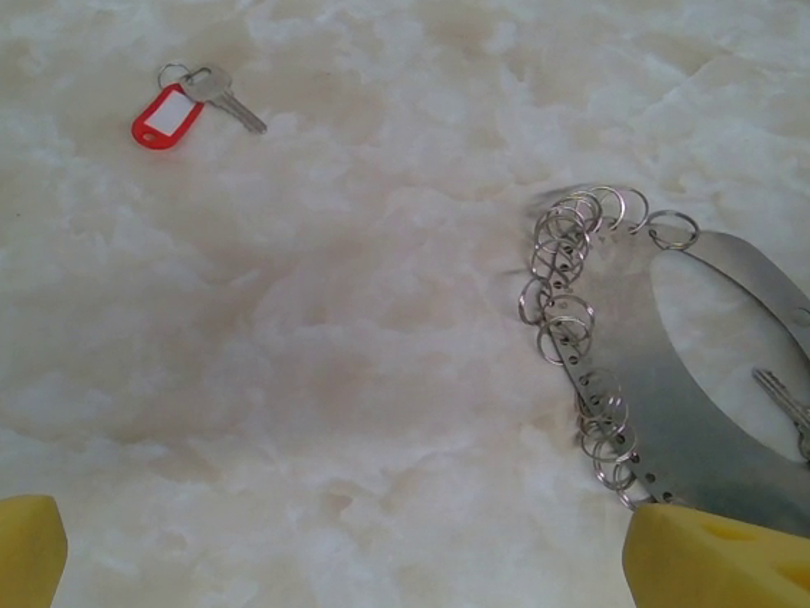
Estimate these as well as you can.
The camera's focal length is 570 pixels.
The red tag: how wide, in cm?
2.3 cm.
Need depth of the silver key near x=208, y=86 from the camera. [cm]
29.4 cm.
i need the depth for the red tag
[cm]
28.4 cm.
